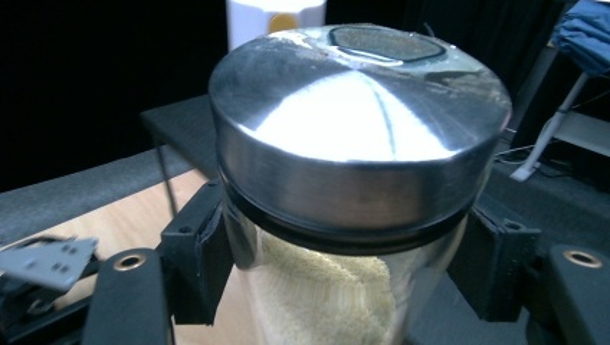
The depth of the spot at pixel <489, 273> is 70 millimeters.
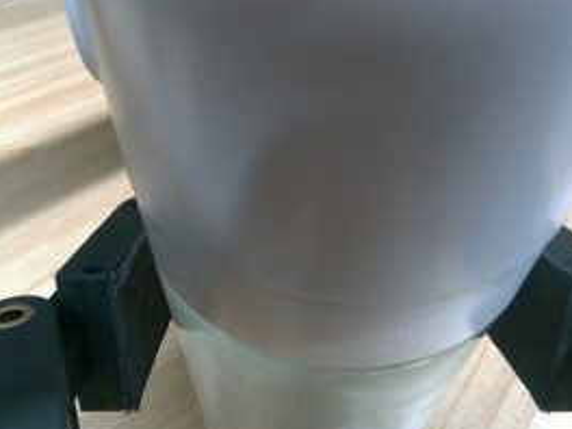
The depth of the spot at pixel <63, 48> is 329 millimeters.
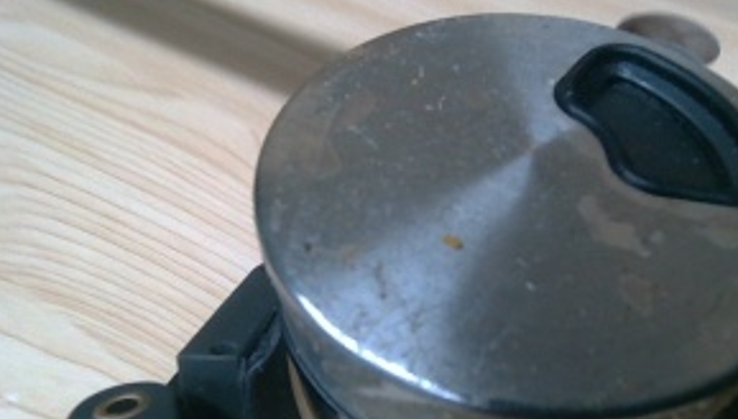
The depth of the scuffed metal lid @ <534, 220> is 61 millimeters.
